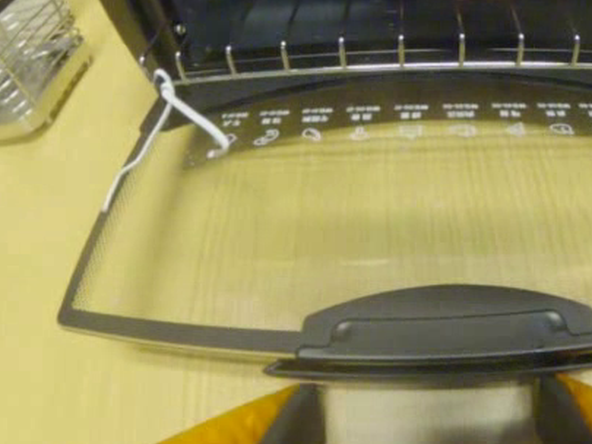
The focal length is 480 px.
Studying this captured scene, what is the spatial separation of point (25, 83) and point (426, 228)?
0.29 m

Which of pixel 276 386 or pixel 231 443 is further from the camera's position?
pixel 276 386

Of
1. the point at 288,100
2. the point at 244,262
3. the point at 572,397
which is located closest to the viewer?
the point at 572,397

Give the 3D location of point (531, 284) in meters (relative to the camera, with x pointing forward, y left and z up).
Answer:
(0.165, -0.091, -0.030)

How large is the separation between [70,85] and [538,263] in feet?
1.15

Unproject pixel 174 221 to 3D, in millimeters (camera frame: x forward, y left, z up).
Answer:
(228, 61, 0)

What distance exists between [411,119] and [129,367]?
19.1 centimetres

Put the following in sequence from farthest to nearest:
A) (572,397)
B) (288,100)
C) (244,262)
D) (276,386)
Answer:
(288,100) > (244,262) > (276,386) > (572,397)

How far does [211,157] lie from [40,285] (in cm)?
12.8

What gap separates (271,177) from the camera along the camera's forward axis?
22.7 cm

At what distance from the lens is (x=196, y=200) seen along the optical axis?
0.758 feet

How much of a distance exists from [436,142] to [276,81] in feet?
0.28

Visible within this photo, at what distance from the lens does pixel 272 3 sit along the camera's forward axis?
266mm

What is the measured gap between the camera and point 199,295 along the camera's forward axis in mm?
200

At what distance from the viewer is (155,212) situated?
234mm

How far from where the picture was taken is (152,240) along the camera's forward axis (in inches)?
8.85

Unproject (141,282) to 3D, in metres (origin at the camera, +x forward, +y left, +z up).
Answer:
(0.212, 0.074, -0.033)

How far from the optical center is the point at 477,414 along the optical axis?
14.6 centimetres

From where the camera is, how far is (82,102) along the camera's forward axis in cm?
31.3

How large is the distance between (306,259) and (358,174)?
0.05m

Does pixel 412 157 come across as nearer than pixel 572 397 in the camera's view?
No

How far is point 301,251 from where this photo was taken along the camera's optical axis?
0.660 feet

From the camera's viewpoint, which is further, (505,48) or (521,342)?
(505,48)
